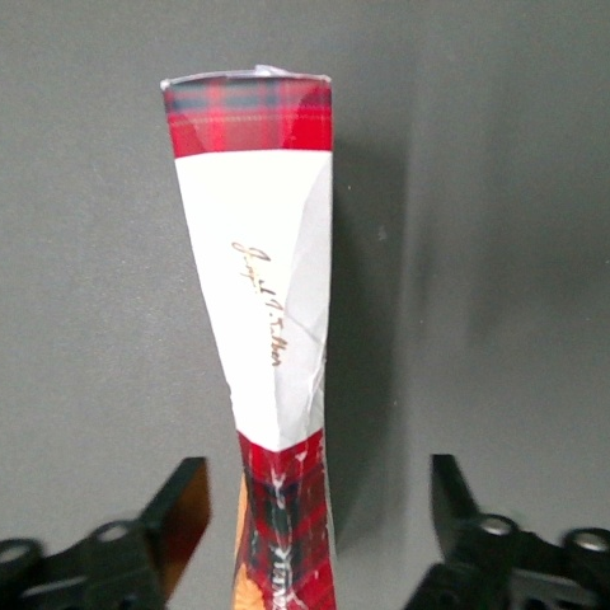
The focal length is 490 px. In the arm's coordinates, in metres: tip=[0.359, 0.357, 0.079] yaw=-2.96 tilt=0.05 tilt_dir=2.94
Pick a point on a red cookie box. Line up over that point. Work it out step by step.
Red cookie box: pixel (266, 331)
Where the gripper would land: (315, 469)
Offset right in the image ≈ -0.010 m
Offset up in the image ≈ 0.055 m
Image right, in the arm's axes = (cos(yaw), sin(yaw)) = (cos(-2.96), sin(-2.96)) = (-0.984, -0.181)
Image up, in the arm's axes = (-sin(yaw), cos(yaw)) = (0.181, -0.984)
Move = offset right · image right + offset up · image up = -0.010 · (-0.984, -0.181) + 0.055 · (0.181, -0.984) = (0.020, -0.052) m
Target = tip + move = (0.359, 0.357) + (0.020, -0.052) = (0.379, 0.305) m
Distance to move = √(0.020² + (-0.052)²) = 0.056 m
Lined up to begin with (within 0.02 m)? 0.056 ≥ 0.02, so no
